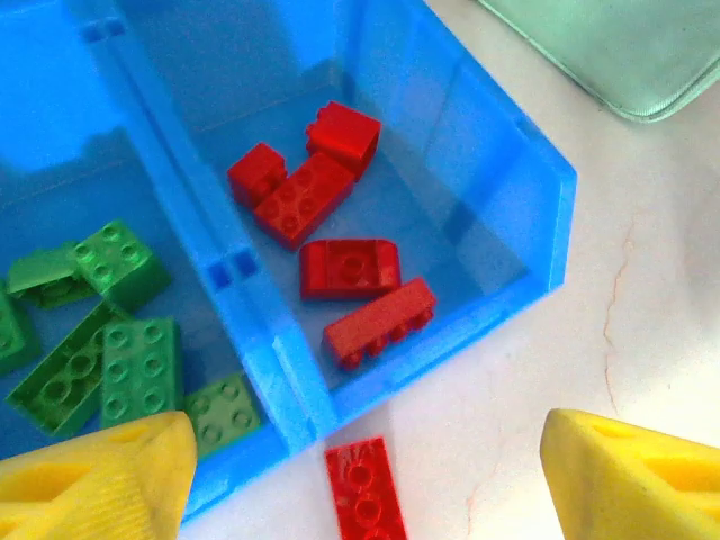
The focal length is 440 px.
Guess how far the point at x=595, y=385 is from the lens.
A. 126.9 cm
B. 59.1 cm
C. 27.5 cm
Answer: C. 27.5 cm
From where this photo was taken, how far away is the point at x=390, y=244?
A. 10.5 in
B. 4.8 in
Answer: A. 10.5 in
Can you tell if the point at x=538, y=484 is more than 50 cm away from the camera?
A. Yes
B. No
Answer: B. No
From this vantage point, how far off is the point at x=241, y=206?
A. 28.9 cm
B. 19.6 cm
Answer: A. 28.9 cm
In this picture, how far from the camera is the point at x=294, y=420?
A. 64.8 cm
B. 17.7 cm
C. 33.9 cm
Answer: B. 17.7 cm
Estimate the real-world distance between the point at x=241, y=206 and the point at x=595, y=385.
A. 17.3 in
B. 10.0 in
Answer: B. 10.0 in
